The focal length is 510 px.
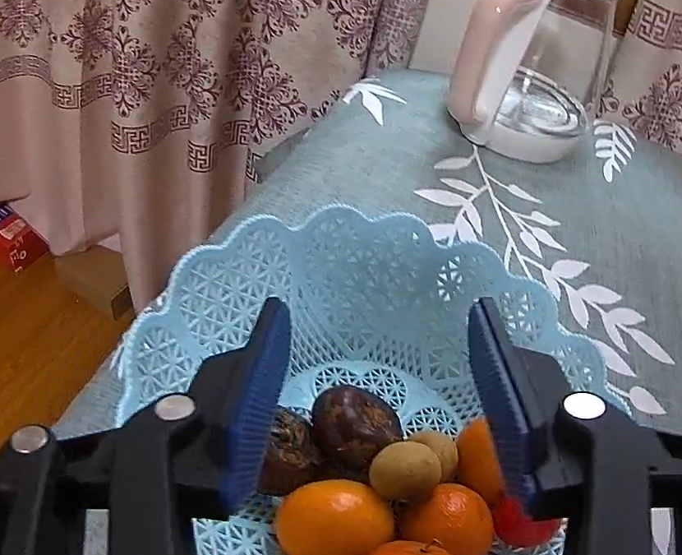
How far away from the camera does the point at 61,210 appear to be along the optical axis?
107.4cm

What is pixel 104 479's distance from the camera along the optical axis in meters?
0.073

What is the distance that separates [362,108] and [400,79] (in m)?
0.122

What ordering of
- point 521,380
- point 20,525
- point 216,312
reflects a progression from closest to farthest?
point 20,525
point 521,380
point 216,312

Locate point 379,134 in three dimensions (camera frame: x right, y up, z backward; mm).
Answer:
(32, 122, -421)

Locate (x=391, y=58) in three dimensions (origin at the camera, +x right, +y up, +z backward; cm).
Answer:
(6.9, 30.2, -65.4)

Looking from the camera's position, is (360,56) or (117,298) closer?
(360,56)

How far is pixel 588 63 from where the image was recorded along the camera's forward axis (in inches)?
16.72

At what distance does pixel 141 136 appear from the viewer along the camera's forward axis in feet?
2.560

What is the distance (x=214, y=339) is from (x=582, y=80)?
43.9 cm

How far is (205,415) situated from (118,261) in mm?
1171

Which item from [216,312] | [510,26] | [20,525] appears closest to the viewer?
[20,525]

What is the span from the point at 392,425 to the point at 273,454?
0.055 metres

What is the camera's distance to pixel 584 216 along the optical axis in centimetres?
40.2

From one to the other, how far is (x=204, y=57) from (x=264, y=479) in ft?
2.144

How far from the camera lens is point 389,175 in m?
0.383

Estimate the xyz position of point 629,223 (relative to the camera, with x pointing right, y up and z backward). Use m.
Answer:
(0.263, 0.041, -0.407)

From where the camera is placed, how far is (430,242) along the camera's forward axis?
270 millimetres

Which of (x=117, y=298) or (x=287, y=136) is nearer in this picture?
(x=287, y=136)

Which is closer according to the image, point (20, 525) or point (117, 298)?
point (20, 525)

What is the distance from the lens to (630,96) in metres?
0.539

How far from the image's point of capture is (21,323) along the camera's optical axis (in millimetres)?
1023

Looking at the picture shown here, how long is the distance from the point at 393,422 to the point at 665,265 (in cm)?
30.4
